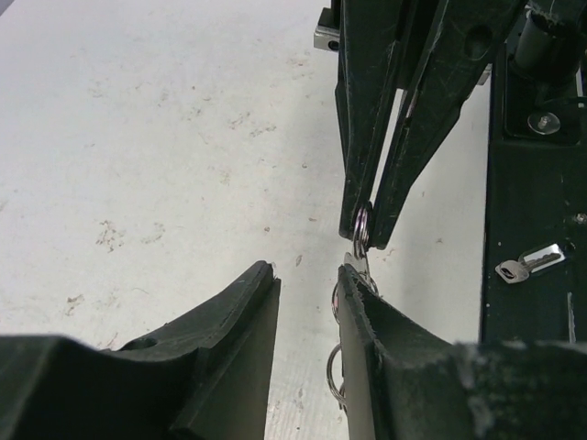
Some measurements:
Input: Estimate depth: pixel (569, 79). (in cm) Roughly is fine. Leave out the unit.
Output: 39
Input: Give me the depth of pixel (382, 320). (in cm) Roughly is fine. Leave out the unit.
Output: 9
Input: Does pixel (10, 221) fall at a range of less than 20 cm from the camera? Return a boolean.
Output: False
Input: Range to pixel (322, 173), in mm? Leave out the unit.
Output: 396
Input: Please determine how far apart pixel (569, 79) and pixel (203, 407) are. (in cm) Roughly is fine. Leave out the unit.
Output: 47
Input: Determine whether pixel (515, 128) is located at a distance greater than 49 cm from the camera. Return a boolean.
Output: False
